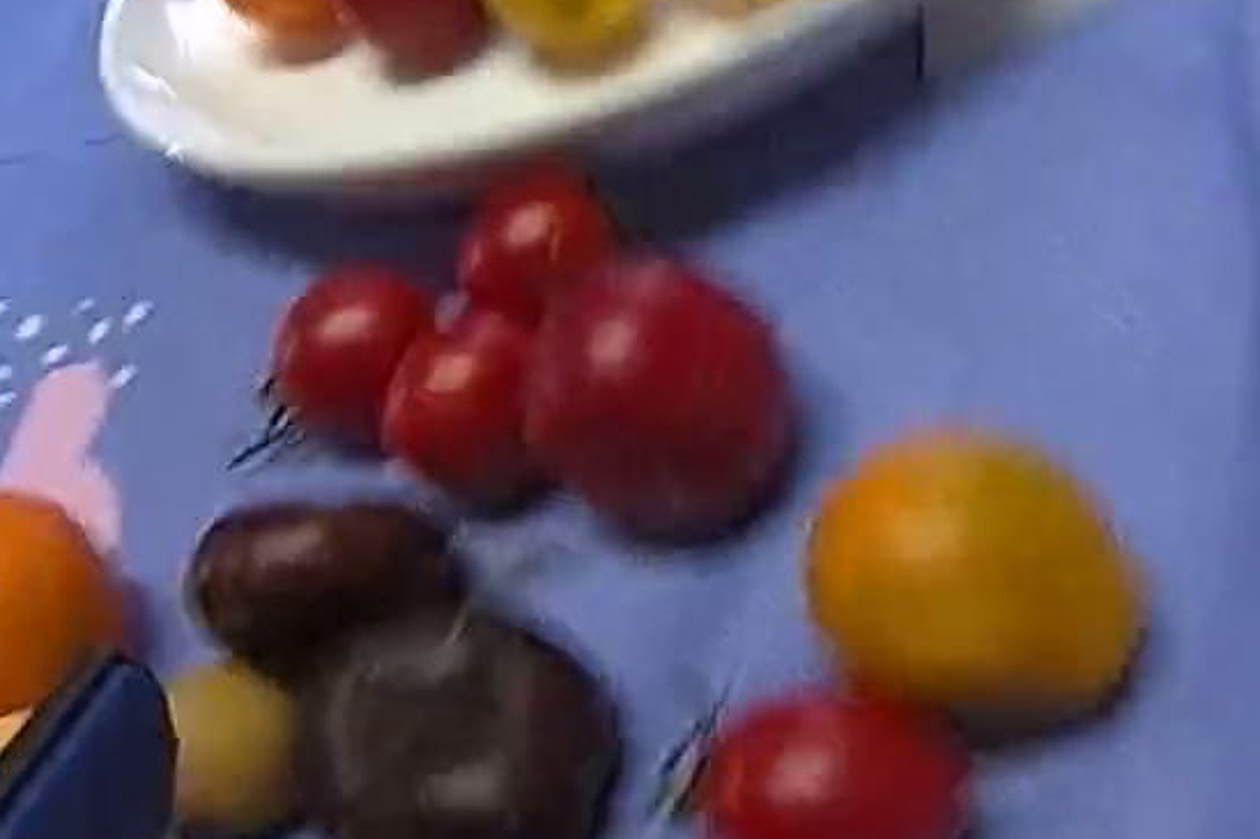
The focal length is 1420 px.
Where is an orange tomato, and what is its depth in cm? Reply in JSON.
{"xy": [971, 582], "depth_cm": 15.9}
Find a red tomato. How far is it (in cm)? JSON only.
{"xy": [833, 798], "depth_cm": 15.2}
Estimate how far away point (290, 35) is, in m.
0.340
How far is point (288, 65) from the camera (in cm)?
33.0
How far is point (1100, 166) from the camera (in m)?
0.238
